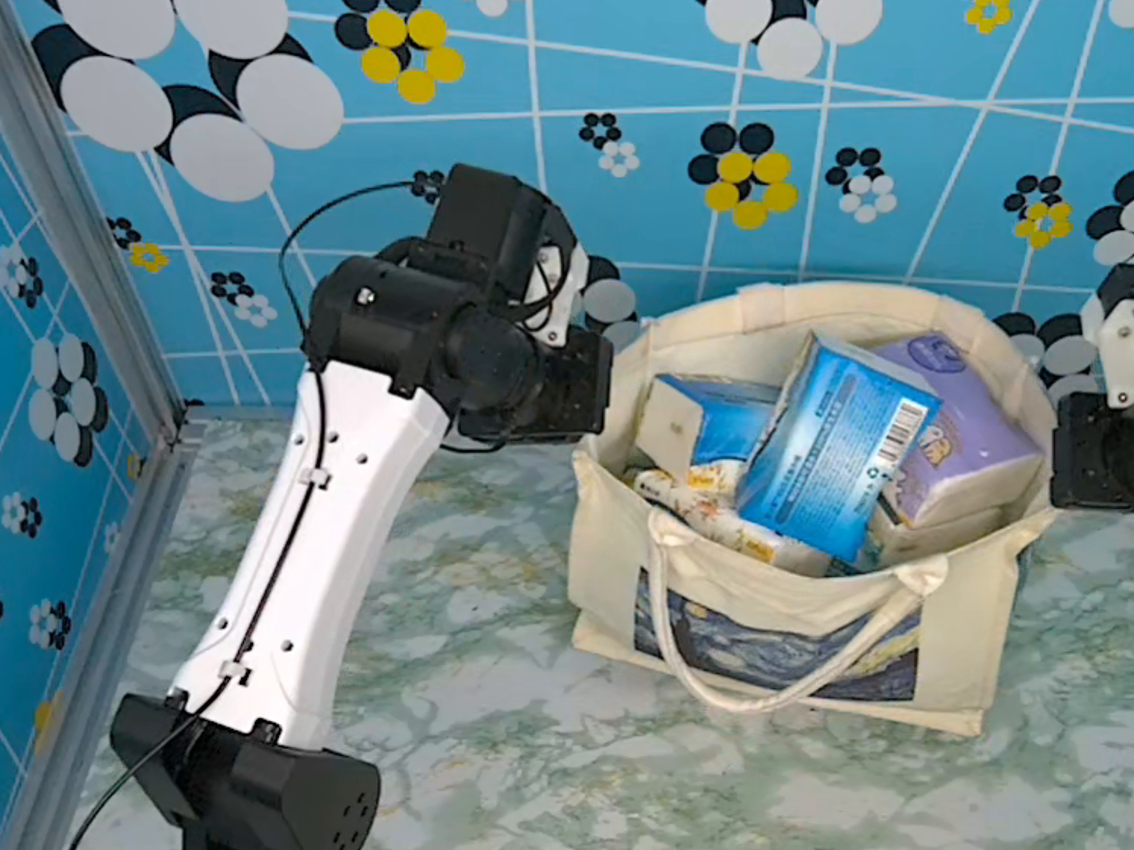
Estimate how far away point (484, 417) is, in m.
0.667
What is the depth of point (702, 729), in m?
0.991
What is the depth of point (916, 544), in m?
0.828
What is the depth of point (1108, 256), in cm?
110.9
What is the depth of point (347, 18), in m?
0.931
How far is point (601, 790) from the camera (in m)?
0.950
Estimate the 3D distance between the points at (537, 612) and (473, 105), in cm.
46.7
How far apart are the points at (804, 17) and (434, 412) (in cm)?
58.2
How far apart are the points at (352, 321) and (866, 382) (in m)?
0.344
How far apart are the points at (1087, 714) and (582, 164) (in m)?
0.679
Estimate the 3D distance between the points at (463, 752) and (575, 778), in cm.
10.2
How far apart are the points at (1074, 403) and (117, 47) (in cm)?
82.8
